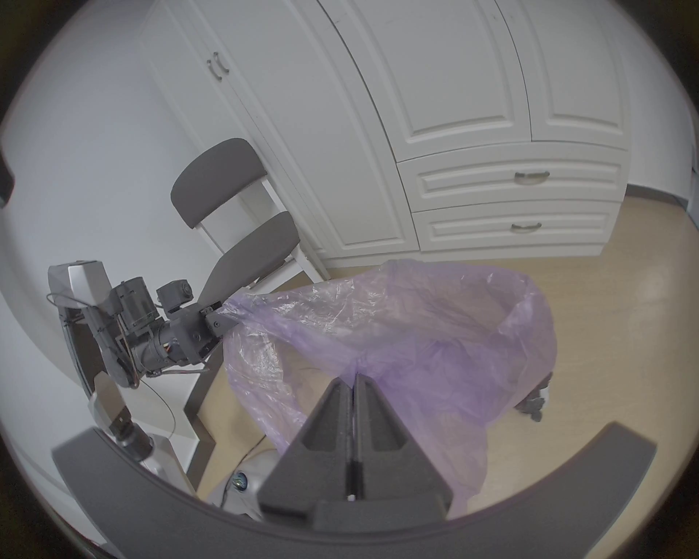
Question: Is the point at [447, 172] or is the point at [387, 224] the farther one from the camera?
1) the point at [387, 224]
2) the point at [447, 172]
Answer: 1

Question: please estimate depth for the point at [382, 242]
1) 2.91 m
2) 1.51 m
3) 0.78 m
Answer: 3

Question: In terms of distance from the camera, does the point at [325, 204] exceed the point at [317, 108]?
1) No
2) Yes
Answer: 2

Question: Give me the depth of the point at [406, 239].
1) 0.72 m
2) 0.34 m
3) 3.31 m
4) 1.55 m
Answer: 1

Question: How far would I have to move to get from the point at [447, 172] to the point at [325, 204] in a straight line?
1) 0.45 m
2) 0.13 m
3) 0.24 m
4) 0.07 m
Answer: 1

